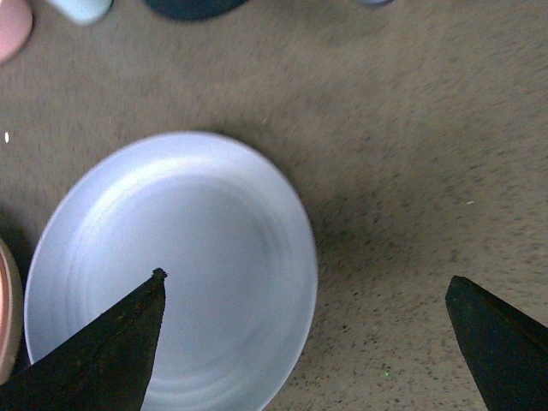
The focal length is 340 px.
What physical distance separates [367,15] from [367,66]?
0.182ft

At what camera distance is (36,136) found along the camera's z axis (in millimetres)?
334

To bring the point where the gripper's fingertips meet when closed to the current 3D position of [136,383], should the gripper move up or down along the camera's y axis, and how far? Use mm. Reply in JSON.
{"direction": "down", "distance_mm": 21}

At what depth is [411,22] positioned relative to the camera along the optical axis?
0.963ft

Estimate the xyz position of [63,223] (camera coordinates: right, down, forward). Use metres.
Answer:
(-0.167, 0.011, 0.268)

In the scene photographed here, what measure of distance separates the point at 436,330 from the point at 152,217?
223 mm

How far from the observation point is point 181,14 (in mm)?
334

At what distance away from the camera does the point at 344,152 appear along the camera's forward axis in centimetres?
26.6

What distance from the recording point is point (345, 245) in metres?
0.244

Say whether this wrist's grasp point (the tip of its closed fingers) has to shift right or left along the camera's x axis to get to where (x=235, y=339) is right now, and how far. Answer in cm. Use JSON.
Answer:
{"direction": "left", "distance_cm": 3.5}

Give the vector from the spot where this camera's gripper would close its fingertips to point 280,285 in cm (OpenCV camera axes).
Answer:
(-0.4, 3.1, 14.0)

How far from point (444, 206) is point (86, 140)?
12.43 inches

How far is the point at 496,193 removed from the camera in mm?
236

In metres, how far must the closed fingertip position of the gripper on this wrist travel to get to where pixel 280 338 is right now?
0.145

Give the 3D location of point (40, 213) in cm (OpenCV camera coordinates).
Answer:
(-21.0, 0.4, 30.4)

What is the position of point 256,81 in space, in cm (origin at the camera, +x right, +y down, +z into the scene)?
(-1.6, -11.4, 30.4)

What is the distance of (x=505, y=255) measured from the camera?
0.223 metres

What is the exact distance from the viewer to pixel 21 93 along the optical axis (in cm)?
35.7

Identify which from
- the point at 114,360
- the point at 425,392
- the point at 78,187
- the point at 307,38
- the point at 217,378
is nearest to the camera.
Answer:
the point at 114,360

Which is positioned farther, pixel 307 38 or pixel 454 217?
pixel 307 38

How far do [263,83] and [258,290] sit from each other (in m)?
0.180

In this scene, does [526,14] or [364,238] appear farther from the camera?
[526,14]

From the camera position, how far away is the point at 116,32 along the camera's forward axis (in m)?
0.359

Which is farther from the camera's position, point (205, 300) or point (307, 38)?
point (307, 38)

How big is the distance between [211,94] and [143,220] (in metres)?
0.128

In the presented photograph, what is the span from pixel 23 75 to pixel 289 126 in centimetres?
30.5

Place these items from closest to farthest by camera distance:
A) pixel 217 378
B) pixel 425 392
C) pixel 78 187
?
pixel 425 392 < pixel 217 378 < pixel 78 187
